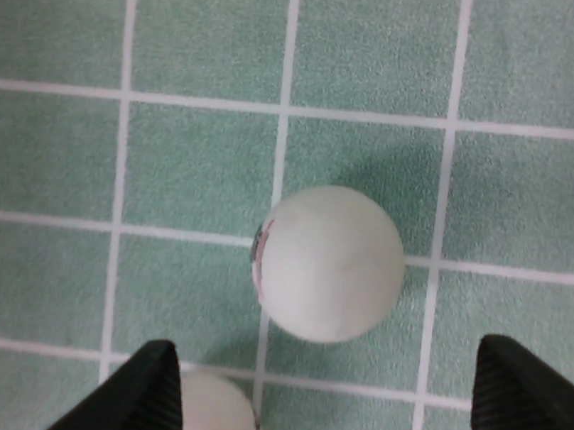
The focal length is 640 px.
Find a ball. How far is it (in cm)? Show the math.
Pixel: (328, 259)
Endpoints: (308, 190), (348, 339)
Size in the image = √((348 - 308)² + (339 - 190)²) = 154 px
Actual size ≈ 3.8 cm
Distance from the camera = focal length · actual size / size in the image = 640 · 3.8 / 154 = 15.8 cm
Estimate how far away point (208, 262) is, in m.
0.189
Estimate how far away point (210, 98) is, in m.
0.186
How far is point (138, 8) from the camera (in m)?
0.186
